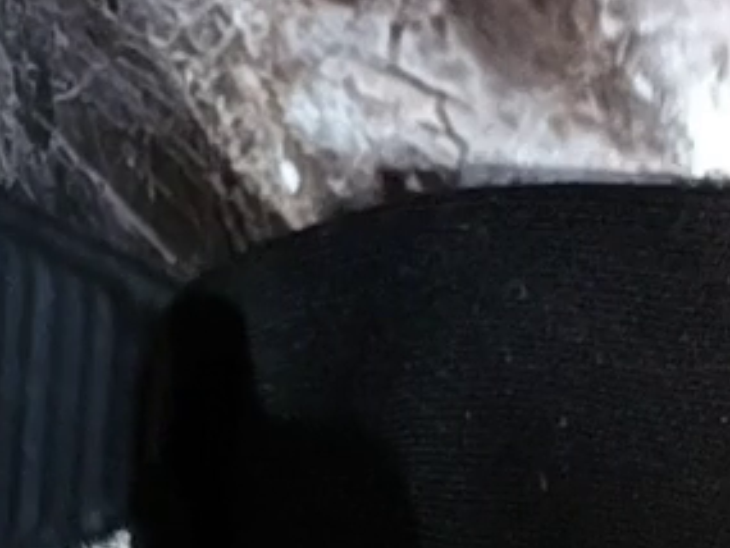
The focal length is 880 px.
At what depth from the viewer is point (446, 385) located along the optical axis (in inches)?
3.06

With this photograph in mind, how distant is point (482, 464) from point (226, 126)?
4.4 cm

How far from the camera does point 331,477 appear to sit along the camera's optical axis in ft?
0.29

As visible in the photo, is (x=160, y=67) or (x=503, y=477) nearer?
(x=503, y=477)

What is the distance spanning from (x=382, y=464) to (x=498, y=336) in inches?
0.78

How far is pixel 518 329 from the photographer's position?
0.235ft

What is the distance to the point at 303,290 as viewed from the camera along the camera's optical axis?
8.6cm

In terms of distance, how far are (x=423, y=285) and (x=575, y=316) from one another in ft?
0.05

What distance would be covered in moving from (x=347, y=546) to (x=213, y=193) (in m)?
0.04

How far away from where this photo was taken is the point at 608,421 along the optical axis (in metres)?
0.07

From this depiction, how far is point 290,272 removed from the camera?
8.7 centimetres

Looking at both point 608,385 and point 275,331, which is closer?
point 608,385

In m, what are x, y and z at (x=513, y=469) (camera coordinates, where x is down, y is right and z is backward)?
(0.017, 0.013, -0.075)

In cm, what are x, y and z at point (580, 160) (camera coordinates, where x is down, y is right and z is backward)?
(-0.9, 1.7, -6.6)

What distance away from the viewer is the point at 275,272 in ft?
0.29

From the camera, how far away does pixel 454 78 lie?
2.80 inches

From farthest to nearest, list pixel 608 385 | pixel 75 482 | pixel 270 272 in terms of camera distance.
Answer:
pixel 270 272
pixel 608 385
pixel 75 482

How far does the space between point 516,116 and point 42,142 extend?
0.267ft

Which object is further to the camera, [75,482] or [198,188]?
[198,188]

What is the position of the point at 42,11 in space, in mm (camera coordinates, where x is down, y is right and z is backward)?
(-37, -44, -112)

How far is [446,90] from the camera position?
0.237 ft

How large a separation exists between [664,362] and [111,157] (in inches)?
3.00

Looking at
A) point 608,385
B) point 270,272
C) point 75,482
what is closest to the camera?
point 75,482
